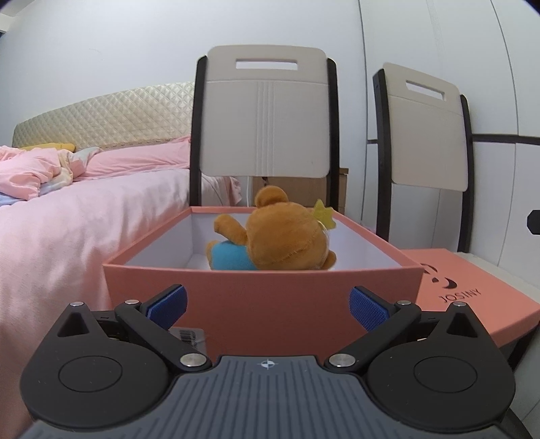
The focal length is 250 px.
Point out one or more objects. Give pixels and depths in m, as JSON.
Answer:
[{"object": "brown teddy bear", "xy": [283, 236], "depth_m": 0.325}, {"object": "open salmon-pink box", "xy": [263, 304], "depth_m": 0.210}]

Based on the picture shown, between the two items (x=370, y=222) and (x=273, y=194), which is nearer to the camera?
(x=273, y=194)

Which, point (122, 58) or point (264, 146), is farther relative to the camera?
point (122, 58)

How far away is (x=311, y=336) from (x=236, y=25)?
1.700m

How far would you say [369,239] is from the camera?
341 mm

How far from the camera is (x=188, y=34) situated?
1.200 meters

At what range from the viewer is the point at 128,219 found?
0.317m

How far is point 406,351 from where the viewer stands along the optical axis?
5.8 centimetres

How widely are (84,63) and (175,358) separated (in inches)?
81.31

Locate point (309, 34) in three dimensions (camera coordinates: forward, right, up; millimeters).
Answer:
(1243, 266, 1212)

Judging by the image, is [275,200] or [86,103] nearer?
[275,200]

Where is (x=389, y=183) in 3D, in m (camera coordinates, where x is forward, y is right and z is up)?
(0.567, 0.302, 0.107)

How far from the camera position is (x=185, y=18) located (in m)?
1.165

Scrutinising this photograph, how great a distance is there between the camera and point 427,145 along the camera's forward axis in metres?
0.561

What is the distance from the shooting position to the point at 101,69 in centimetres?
119.1

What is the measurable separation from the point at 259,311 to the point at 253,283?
0.028 metres

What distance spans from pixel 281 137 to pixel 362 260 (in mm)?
339

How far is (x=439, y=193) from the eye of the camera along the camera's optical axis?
0.791 meters
